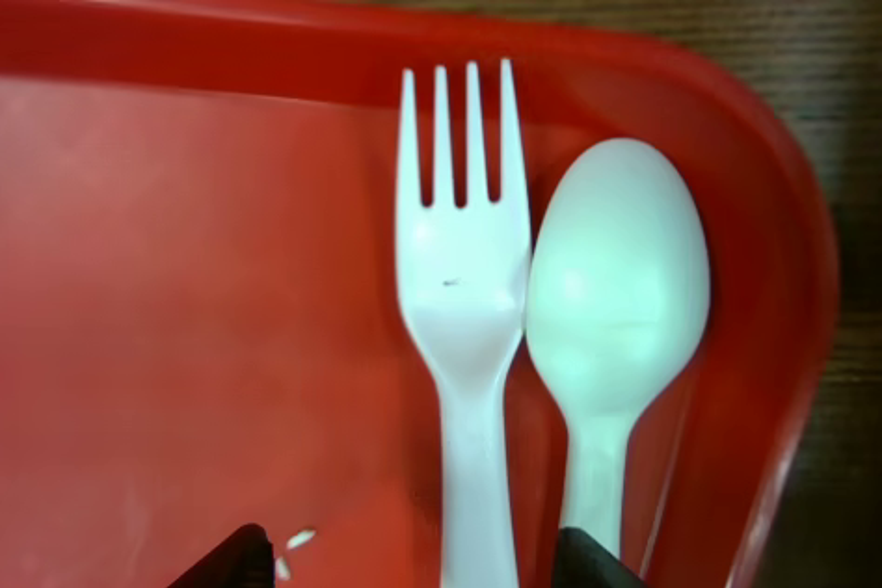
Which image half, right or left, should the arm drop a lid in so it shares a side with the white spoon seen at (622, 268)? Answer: right
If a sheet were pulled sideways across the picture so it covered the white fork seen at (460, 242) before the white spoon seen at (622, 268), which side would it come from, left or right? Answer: left
